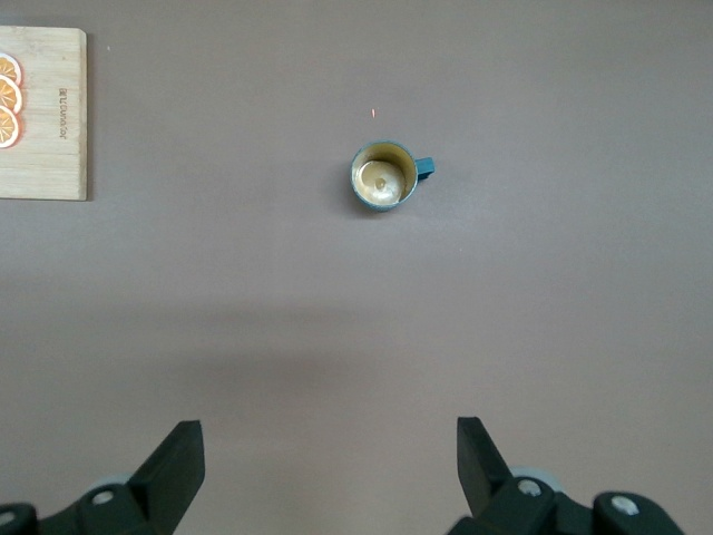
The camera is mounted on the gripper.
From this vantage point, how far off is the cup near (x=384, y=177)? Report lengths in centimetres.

60.3 cm

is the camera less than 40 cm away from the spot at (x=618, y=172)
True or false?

false

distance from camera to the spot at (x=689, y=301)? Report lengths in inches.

24.2 in

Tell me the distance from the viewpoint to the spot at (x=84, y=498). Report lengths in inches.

4.1 in

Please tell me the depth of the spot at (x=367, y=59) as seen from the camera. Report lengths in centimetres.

60.8 cm

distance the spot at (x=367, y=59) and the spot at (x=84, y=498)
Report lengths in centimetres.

62.0 cm

